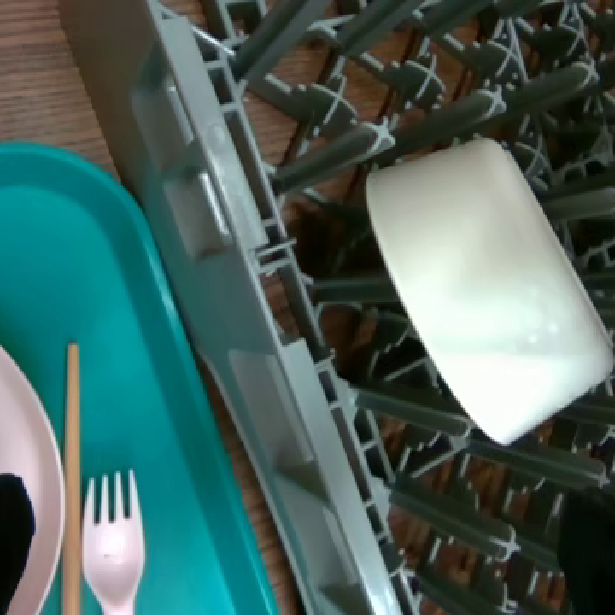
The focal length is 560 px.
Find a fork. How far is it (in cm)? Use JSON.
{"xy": [115, 532], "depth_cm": 23.0}
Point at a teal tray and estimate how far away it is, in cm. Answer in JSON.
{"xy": [0, 222], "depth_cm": 22.0}
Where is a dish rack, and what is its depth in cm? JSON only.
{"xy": [415, 506], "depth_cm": 24.8}
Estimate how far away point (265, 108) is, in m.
0.262
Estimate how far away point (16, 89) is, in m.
0.226
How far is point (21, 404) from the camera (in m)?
0.211
